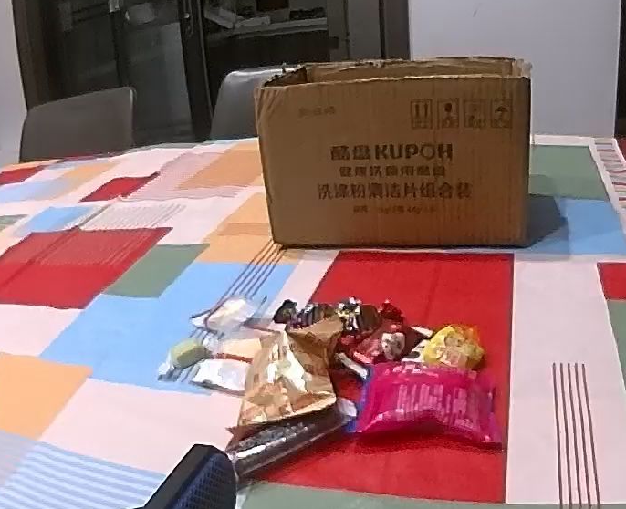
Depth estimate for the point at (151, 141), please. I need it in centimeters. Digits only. 208.5
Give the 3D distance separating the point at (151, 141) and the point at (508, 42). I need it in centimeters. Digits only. 134.3
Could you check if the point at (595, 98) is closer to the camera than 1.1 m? no
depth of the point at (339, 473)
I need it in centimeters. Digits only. 28.1
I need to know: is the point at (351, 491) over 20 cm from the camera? yes
